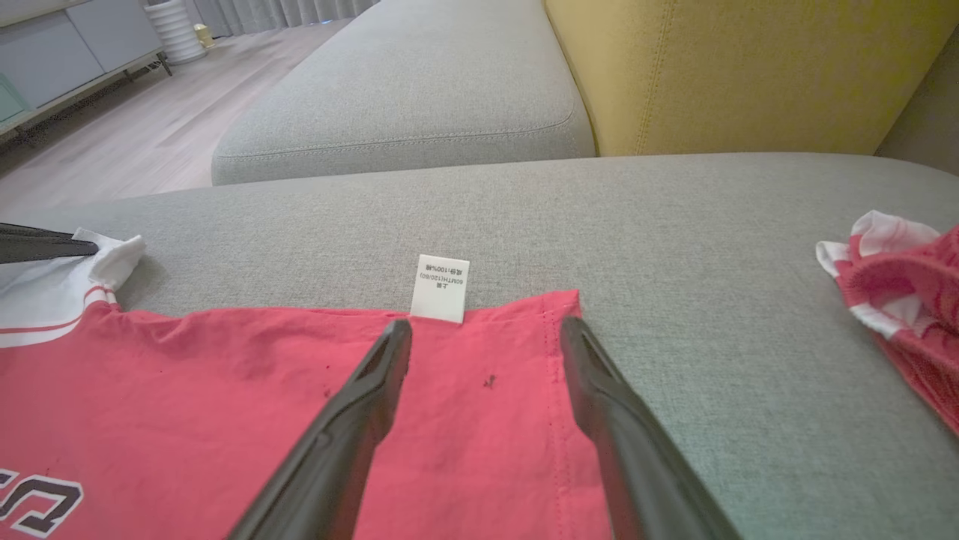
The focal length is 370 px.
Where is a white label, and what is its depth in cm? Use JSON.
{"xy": [440, 289], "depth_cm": 19.7}
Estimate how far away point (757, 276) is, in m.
0.199
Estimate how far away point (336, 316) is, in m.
0.194
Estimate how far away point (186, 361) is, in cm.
18.6
